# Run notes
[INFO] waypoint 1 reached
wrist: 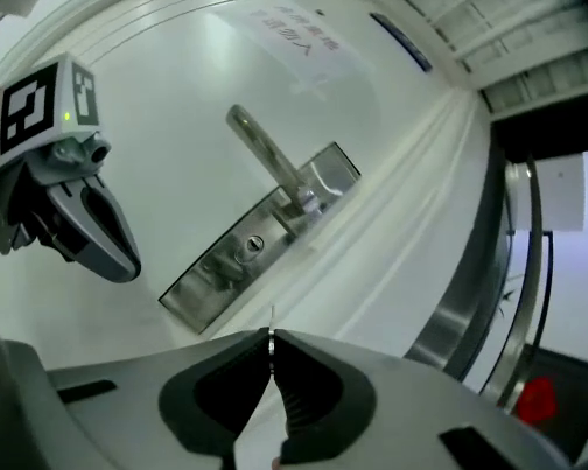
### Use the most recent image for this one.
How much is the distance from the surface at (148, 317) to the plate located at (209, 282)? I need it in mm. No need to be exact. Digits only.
98

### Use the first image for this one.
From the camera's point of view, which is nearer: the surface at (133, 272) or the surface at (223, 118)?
surface at (133, 272)

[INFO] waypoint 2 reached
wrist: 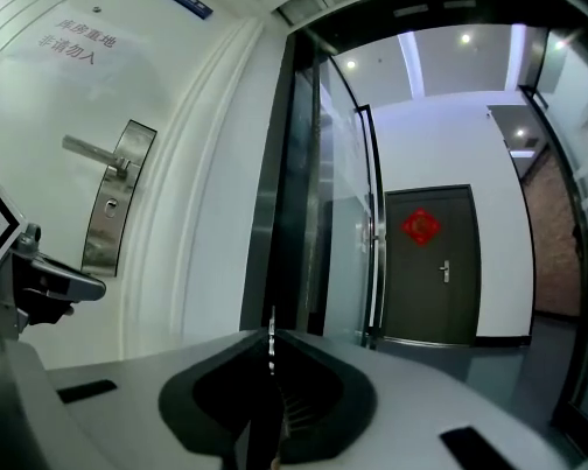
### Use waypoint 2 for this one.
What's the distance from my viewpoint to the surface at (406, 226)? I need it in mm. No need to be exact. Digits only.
2650

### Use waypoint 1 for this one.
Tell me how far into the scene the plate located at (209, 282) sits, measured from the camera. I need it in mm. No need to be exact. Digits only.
190

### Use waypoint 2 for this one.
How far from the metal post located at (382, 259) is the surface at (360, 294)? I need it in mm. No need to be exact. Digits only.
358

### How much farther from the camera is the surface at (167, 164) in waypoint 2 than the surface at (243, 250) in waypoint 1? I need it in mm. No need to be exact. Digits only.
104

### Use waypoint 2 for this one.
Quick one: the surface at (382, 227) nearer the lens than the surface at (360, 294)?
no

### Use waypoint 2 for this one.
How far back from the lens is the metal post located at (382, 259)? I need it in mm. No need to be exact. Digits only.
1090

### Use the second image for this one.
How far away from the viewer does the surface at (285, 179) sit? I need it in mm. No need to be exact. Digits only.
509

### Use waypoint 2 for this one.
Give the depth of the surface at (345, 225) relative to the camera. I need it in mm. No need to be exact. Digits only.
709

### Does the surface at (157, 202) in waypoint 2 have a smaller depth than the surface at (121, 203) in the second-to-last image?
no

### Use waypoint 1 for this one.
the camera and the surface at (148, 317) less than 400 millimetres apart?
yes

